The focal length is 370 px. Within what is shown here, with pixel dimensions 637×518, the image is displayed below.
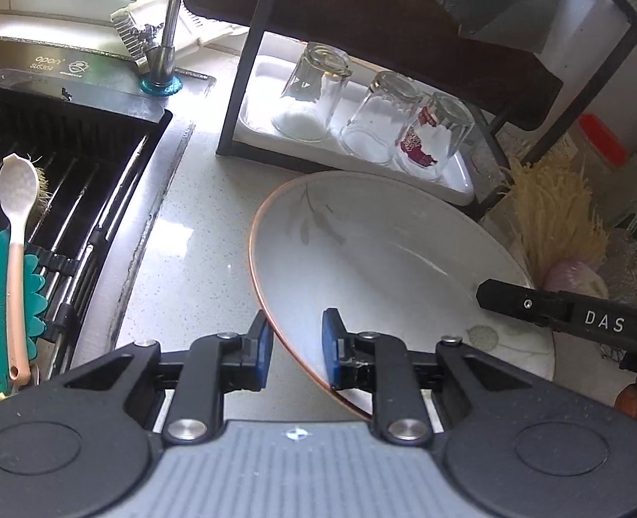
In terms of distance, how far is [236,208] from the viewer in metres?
0.296

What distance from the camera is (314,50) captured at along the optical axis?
1.022ft

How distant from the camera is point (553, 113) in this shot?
0.381 metres

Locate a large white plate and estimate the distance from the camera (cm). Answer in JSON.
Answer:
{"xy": [380, 262], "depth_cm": 22.5}

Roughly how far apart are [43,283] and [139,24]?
11.44 inches

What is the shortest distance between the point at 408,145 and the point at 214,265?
0.250 metres

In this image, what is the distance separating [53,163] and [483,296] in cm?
42.3

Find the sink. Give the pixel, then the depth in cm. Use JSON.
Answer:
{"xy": [84, 158], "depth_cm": 33.7}

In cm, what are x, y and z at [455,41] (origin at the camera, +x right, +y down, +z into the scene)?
(12.6, -19.1, 28.0)

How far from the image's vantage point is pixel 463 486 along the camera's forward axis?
0.047m

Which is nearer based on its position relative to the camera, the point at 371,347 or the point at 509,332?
the point at 371,347

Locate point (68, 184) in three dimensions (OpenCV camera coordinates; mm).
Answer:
(-262, -74, 326)

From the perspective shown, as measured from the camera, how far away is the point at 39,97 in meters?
0.275

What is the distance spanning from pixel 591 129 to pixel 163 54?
54.0 centimetres

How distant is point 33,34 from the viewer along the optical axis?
30.7 centimetres

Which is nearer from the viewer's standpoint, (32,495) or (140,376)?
(32,495)

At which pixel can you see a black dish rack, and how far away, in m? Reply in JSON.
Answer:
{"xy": [250, 66], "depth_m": 0.247}

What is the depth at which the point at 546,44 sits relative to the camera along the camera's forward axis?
9.71 inches

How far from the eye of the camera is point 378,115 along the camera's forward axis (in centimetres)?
37.5
